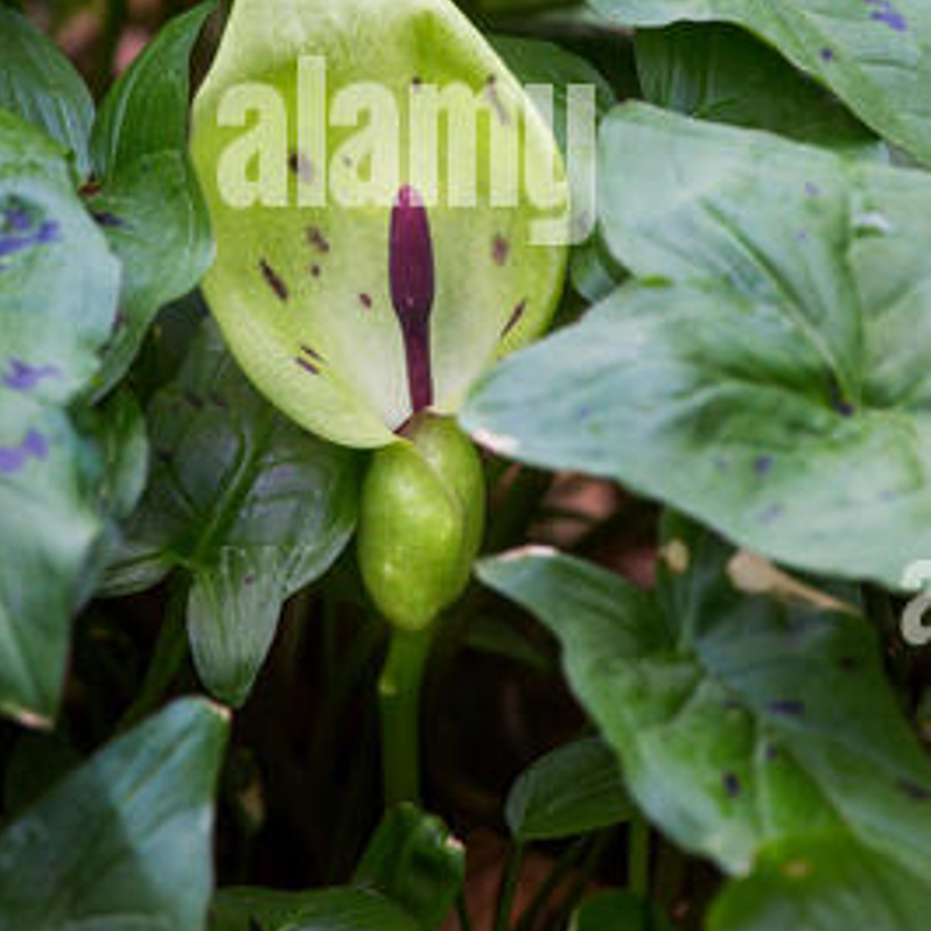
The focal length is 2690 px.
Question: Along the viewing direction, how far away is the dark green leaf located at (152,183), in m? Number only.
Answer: 0.535

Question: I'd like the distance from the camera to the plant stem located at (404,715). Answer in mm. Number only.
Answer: 553

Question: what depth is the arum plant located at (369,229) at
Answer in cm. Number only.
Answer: 54.0

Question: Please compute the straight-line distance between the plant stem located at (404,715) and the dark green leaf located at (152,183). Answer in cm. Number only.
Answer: 12.1

